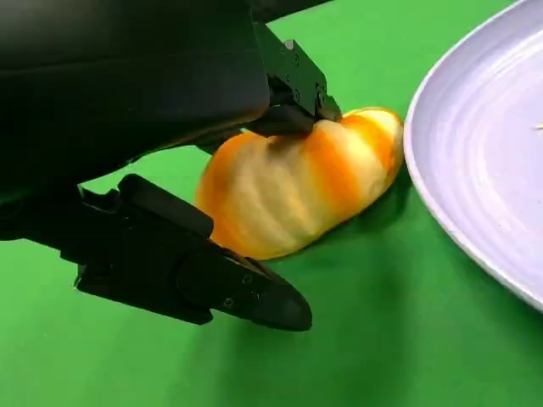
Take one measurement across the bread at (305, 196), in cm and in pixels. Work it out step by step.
Actual size ~ 4.5 cm
Endpoints: (293, 135), (314, 240)
Size in the image = sqrt((314 - 293)**2 + (240 - 135)**2) = 107 px
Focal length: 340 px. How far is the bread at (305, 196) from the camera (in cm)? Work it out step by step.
Depth = focal length * actual size / size in the image = 340 * 4.5 / 107 = 14.3 cm
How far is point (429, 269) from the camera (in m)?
0.122
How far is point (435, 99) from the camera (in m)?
0.156
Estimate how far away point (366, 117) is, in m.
0.148
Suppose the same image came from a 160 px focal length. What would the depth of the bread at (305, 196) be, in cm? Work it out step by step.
Depth = focal length * actual size / size in the image = 160 * 4.5 / 107 = 6.7 cm
